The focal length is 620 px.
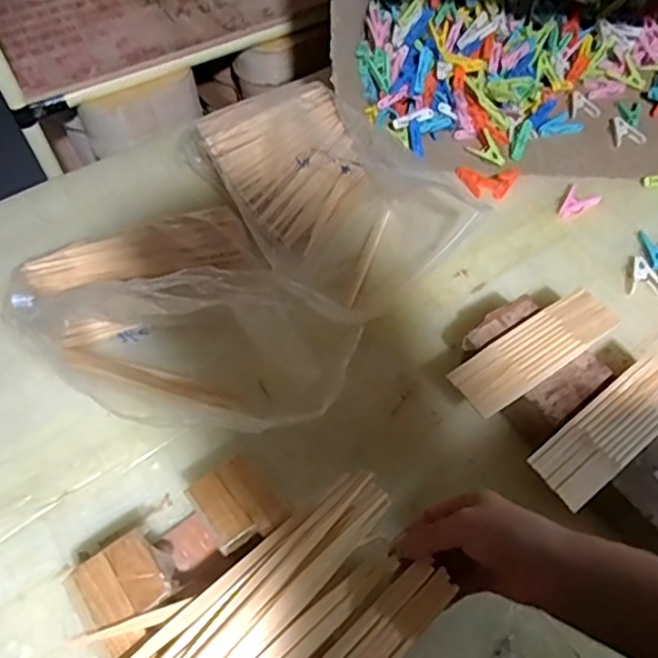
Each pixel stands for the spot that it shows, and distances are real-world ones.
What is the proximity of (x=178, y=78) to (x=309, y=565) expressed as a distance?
0.82 meters

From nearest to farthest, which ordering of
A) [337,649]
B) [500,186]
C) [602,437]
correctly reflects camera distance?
1. [337,649]
2. [602,437]
3. [500,186]

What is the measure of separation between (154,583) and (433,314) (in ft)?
1.27

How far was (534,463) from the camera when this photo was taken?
0.51 meters

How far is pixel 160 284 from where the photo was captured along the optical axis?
1.618 ft

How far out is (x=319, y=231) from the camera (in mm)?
771

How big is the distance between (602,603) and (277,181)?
1.845 feet

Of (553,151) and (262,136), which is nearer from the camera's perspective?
(262,136)

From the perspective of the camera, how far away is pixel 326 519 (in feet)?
1.59

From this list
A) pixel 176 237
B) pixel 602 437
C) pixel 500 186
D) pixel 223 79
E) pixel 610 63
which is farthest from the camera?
pixel 223 79

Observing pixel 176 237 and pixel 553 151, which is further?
pixel 553 151

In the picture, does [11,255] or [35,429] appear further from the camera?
[11,255]

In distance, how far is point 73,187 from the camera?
0.84m

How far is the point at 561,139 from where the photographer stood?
86.8 centimetres

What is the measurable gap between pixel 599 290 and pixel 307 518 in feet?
1.42

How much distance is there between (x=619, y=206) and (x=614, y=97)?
22.9cm

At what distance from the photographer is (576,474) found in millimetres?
498

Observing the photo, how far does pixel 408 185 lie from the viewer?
810 mm

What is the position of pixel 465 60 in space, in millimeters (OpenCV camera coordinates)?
(192, -377, 877)

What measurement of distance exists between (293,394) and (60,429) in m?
0.24

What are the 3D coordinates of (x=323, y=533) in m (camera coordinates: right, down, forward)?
(-0.005, 0.156, 0.478)

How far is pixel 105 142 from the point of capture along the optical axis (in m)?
1.04

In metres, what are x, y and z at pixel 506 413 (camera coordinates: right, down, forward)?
(0.170, 0.082, 0.599)
